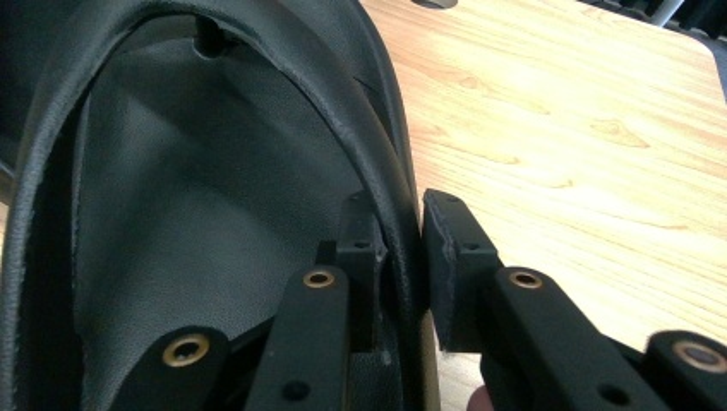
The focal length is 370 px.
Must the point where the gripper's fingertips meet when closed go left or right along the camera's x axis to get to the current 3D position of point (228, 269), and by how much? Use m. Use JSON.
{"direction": "left", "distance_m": 0.057}

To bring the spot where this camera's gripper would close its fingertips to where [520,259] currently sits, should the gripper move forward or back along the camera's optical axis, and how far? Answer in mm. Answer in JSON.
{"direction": "forward", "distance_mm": 72}

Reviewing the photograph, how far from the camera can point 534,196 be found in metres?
0.209

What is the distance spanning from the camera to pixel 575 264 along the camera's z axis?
0.186 metres

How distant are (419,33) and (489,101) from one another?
8.7 centimetres

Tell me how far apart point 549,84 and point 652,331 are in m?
0.180

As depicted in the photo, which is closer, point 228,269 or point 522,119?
point 228,269

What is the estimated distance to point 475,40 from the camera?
29.8cm

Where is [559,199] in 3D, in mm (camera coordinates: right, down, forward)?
(111, -3, 210)

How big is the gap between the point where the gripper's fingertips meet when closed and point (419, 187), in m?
0.094

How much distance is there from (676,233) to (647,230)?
1.7 cm

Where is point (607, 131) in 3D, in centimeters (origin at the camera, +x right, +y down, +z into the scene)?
(16.6, -5.0, 25.1)

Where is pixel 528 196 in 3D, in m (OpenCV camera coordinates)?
(0.093, -0.005, 0.208)

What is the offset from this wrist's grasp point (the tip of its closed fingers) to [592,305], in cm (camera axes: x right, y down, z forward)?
(9.9, 4.1, 6.2)

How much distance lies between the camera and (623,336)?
0.168 metres

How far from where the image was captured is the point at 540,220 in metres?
0.200

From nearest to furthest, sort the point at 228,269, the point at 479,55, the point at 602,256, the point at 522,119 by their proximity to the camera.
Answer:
the point at 228,269
the point at 602,256
the point at 522,119
the point at 479,55

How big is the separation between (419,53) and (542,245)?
16.6 centimetres

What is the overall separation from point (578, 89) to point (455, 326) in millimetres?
267

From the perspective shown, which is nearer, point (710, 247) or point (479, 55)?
point (710, 247)

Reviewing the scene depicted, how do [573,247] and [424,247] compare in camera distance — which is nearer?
[424,247]

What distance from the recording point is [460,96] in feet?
0.828

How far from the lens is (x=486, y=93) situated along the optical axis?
25.8 centimetres

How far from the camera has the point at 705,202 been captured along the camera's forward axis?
0.223 m

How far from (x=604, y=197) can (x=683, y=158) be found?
82mm

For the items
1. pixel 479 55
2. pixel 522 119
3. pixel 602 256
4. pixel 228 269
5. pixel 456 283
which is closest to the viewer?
pixel 456 283

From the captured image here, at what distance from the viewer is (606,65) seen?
0.982ft
